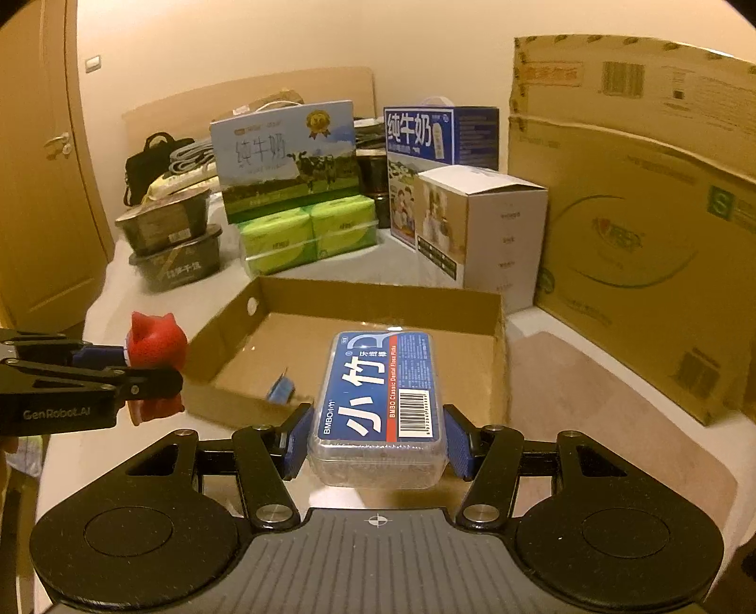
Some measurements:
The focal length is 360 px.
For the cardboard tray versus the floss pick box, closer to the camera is the floss pick box.
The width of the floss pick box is 0.046 meters.
